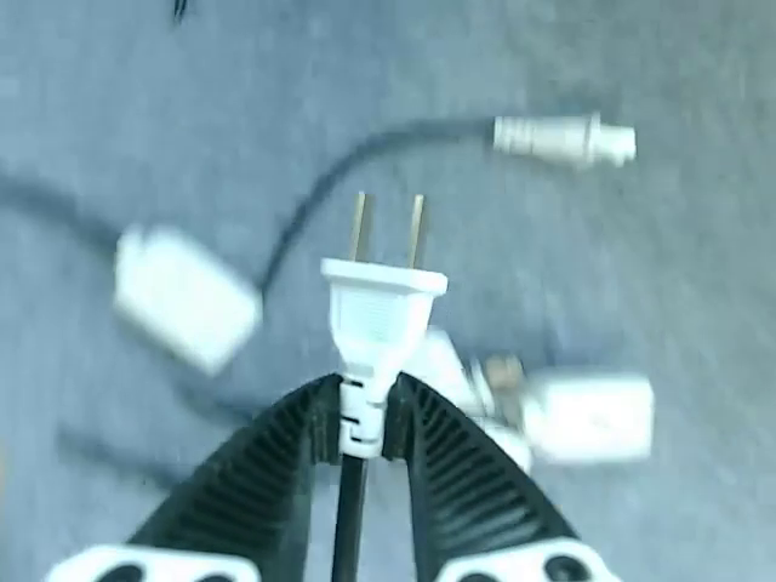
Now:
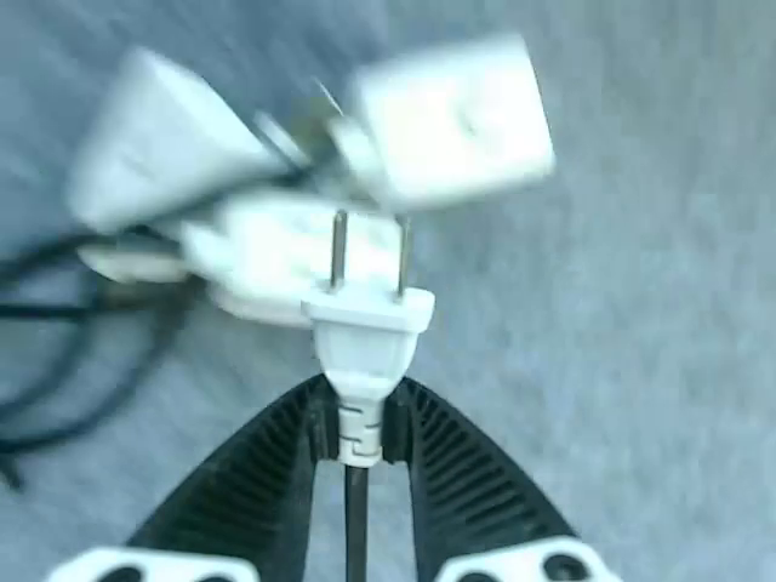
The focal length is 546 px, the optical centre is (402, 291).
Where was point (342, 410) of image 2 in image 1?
moved
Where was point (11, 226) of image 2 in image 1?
[290, 386]
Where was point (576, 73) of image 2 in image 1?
[691, 395]
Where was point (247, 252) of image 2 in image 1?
hidden
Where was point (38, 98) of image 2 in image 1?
hidden
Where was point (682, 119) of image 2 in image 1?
[750, 442]
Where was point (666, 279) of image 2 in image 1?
[703, 541]
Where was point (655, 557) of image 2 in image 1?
out of view
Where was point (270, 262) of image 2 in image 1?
hidden
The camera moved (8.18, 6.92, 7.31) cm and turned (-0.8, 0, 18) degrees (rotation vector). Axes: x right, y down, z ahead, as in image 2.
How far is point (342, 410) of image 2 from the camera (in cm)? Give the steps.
Same point in image 1: it moved, so can't triangulate
Depth ≈ 12.2 cm
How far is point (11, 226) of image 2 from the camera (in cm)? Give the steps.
Same point in image 1: (290, 386)
Lens distortion: small
With the camera's turn undone = (290, 386) rotated by (0.8, 0, -18) degrees = (324, 408)
Disparity in x = 324 − 11 = 313 px
Pixels from centre = 324 − 402 = -78 px
Depth = (focal length × move right − pixels from centre × move ahead) ÷ disparity = (546 × 8.18 − (-78) × 7.31) ÷ 313 = (4466.28 − (-570.18)) ÷ 313 = 5036.46 ÷ 313 = 16.1 cm
